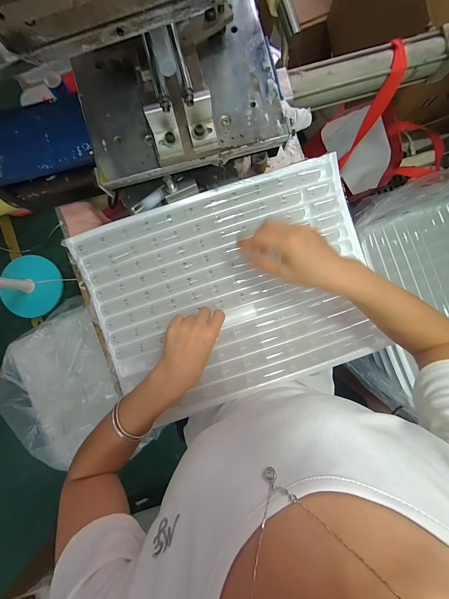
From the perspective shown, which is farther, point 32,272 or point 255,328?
point 32,272

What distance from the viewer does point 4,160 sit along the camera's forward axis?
32.3 centimetres

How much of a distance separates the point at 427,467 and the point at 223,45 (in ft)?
1.60

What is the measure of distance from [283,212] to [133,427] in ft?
1.25

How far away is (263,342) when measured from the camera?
39.7cm

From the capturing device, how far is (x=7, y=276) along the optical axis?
1.04 m

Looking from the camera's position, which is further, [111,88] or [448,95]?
[448,95]

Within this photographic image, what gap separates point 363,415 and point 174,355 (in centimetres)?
21.4

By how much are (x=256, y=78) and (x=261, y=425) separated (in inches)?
16.19

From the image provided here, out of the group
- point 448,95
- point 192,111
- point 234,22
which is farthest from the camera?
point 448,95

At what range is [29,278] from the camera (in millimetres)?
1085

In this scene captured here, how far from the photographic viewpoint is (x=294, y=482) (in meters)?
0.17

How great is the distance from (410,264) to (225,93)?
0.56 metres

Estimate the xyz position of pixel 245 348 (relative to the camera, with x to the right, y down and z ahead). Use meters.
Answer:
(0.036, 0.082, 0.395)

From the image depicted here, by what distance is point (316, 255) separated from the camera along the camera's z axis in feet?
0.89

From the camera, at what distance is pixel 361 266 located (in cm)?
27.9

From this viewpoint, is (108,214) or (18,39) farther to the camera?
(108,214)

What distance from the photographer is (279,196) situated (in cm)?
39.2

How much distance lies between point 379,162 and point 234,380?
2.283ft

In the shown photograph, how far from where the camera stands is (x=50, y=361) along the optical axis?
28.13 inches

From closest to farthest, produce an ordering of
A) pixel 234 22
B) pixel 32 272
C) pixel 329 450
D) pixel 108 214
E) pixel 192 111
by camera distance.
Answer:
pixel 329 450
pixel 192 111
pixel 234 22
pixel 108 214
pixel 32 272

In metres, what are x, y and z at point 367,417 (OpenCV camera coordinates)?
(0.122, 0.101, 0.202)

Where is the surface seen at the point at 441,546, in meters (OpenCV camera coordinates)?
(0.117, 0.134, 0.128)
